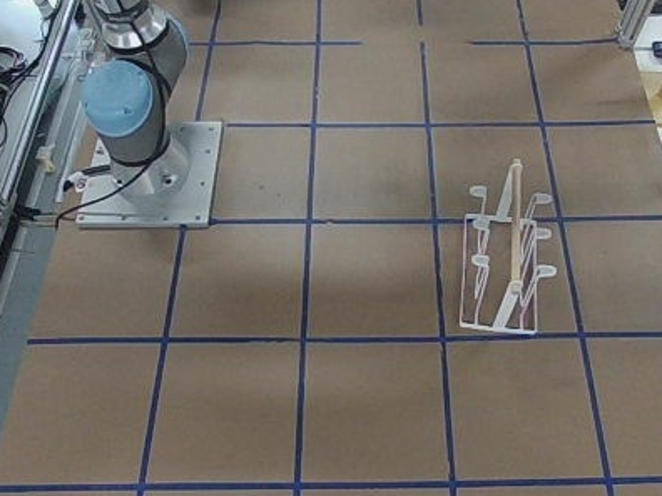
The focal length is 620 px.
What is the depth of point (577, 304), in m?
1.088
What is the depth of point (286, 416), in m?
0.996
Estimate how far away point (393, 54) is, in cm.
139.9
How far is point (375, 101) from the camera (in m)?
1.334
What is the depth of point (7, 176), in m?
2.053
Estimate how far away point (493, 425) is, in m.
0.988
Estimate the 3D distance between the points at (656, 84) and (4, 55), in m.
2.239
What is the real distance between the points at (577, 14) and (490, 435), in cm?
102.6
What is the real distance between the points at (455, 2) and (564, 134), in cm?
46.1
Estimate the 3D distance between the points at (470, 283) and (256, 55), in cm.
72.3
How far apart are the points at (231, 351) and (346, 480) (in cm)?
28.9
